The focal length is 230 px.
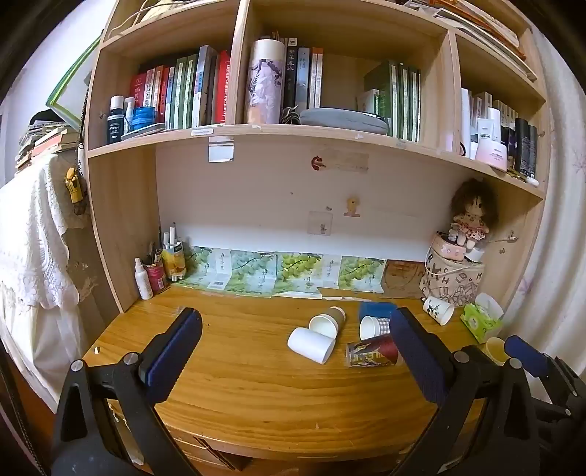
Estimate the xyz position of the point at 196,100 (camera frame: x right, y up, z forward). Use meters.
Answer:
(-0.217, 0.324, 0.396)

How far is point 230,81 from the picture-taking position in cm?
28.0

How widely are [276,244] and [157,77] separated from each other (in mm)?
620

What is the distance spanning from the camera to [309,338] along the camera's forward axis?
446 millimetres

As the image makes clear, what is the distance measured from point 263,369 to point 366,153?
61.5 centimetres

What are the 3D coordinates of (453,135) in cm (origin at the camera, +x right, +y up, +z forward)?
(28.4, 19.3, 28.9)

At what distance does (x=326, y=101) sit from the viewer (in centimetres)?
53.2

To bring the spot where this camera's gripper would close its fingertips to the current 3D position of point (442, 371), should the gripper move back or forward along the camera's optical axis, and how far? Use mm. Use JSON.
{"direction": "back", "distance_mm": 73}

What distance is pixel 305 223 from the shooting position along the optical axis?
681mm

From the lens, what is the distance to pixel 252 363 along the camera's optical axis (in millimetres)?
433

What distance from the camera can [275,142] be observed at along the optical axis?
0.591 metres

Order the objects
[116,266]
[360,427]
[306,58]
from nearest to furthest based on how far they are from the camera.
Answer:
[360,427] < [306,58] < [116,266]

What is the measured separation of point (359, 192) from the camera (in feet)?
2.081

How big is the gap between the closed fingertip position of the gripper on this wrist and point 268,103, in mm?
329

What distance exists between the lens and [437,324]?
54.6 cm

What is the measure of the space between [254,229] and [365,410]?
578 millimetres

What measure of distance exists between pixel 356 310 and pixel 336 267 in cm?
16.6

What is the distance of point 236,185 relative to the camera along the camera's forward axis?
2.116 feet

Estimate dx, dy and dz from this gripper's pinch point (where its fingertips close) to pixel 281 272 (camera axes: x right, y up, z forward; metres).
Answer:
(-0.040, -0.057, 0.616)

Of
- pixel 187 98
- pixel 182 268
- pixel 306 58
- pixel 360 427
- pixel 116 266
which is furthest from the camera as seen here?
pixel 182 268

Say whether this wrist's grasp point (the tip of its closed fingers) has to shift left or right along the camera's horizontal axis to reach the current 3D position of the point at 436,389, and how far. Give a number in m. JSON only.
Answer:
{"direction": "right", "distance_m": 0.053}

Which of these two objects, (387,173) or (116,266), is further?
(387,173)

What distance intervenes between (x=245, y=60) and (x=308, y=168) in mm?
368

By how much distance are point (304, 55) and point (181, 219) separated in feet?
2.025

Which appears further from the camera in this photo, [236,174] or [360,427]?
[236,174]

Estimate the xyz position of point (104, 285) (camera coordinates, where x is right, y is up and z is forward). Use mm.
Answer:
(-536, -114, 464)

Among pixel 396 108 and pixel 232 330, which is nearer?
pixel 396 108
